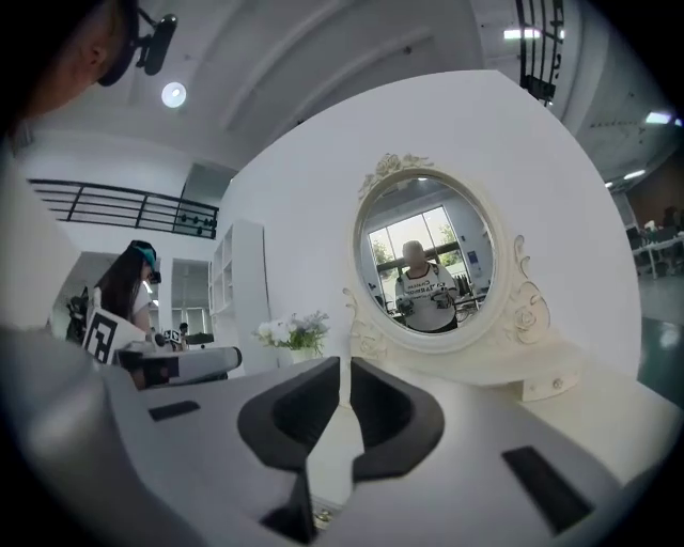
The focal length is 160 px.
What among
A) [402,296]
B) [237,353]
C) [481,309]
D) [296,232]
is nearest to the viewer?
[237,353]

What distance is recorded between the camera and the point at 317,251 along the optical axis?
750mm

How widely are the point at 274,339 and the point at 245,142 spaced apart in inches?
210.30

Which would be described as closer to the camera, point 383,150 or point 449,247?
point 449,247

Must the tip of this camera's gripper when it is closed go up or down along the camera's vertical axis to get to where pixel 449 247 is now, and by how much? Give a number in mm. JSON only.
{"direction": "up", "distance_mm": 145}

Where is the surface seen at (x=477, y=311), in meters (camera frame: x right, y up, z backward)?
(0.382, -0.101, -0.388)

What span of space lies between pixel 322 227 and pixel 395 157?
1.422 ft

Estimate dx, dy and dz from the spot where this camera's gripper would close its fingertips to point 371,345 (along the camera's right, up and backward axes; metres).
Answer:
(0.099, -0.190, -0.435)

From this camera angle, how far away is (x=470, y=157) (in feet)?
1.258

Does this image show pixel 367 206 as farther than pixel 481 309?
Yes

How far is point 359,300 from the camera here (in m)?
0.578

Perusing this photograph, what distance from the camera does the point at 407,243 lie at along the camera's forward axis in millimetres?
526

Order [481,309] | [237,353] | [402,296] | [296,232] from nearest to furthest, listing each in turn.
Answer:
[237,353] < [481,309] < [402,296] < [296,232]

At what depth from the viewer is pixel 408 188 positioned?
527 mm

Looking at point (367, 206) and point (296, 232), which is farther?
point (296, 232)

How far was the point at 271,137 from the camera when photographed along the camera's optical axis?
3541 mm

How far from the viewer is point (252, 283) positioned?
41.84 inches

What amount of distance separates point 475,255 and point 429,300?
0.197m

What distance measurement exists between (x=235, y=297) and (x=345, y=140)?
115.6 centimetres

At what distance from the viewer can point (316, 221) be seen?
771 mm

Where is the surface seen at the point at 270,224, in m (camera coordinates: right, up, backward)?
(-0.542, 0.379, -1.094)

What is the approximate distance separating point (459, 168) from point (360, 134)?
1.757 ft

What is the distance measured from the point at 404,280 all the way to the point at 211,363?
526 millimetres

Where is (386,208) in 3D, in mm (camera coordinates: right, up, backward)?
(154, 254, -571)

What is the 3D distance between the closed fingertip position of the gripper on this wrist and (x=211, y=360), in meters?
0.121

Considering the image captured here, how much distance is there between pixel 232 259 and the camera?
3.311 ft

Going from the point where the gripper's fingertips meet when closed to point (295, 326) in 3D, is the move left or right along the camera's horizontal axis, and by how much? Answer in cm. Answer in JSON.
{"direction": "left", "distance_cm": 13.2}
